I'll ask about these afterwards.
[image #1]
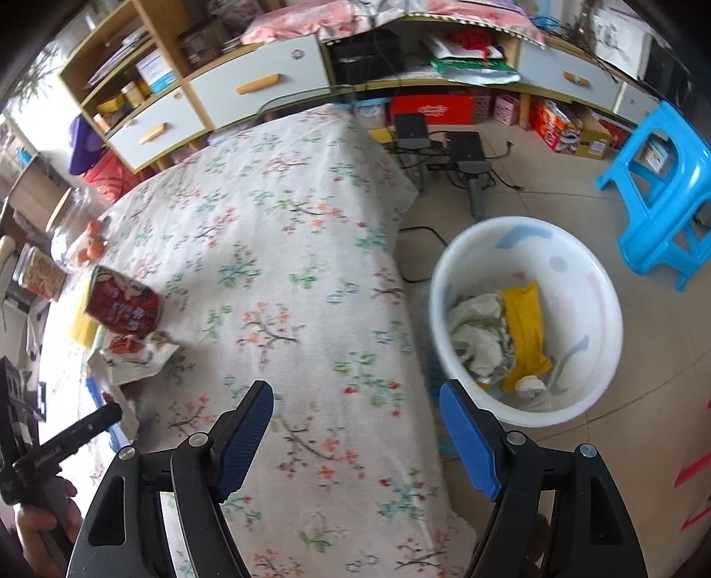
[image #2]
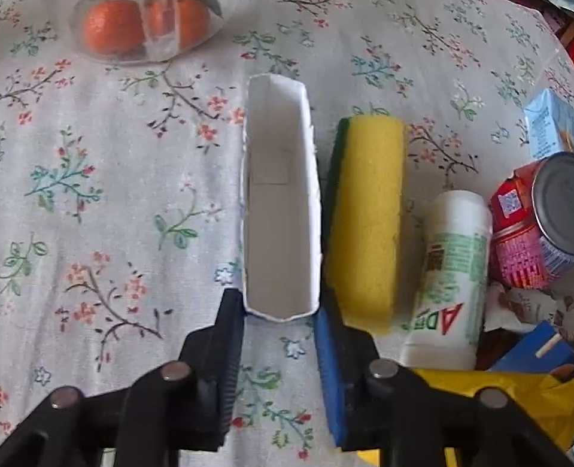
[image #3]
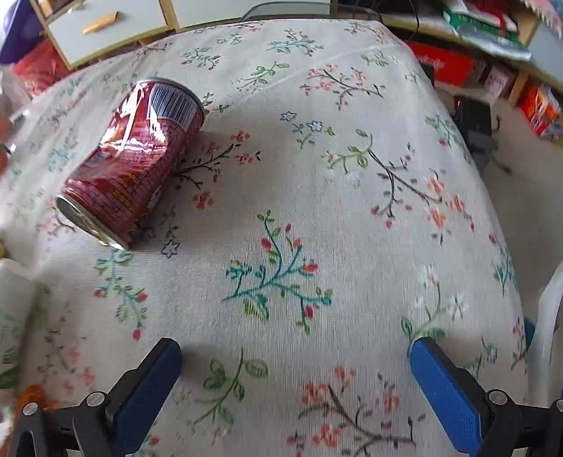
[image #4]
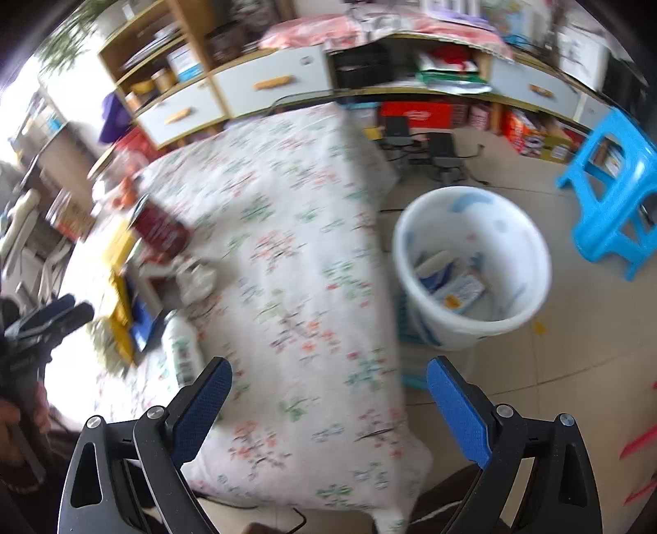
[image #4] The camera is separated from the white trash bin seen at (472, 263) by 378 millimetres.
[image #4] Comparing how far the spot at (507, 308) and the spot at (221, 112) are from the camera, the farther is the spot at (221, 112).
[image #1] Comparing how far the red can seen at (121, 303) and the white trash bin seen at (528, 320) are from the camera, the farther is the white trash bin.
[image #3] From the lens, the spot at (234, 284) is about 117 millimetres away.
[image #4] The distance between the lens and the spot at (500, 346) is 459 millimetres.
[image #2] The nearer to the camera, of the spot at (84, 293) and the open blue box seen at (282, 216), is the open blue box seen at (282, 216).
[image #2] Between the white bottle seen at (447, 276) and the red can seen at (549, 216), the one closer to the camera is the red can.
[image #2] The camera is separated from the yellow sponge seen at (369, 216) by 147 millimetres.
